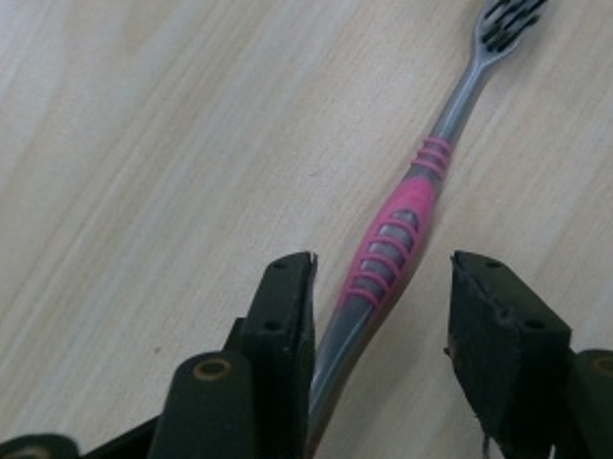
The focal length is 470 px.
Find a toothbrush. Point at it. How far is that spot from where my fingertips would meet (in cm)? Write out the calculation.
Where the fingertips would meet: pixel (386, 288), depth ≈ 11.4 cm
Toothbrush: pixel (396, 240), depth ≈ 12.3 cm
Ahead = object depth - fingertip depth = 12.3 - 11.4 = 0.9 cm
Right of the fingertips ≈ 0.4 cm
Down from the fingertips ≈ -1.2 cm
Straight-line distance = √(ahead² + right² + down²) = √(0.9² + 0.4² + (-1.2)²) = 1.6 cm
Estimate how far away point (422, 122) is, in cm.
13.0
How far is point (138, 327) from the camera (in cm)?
13.7
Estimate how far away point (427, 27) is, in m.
0.131
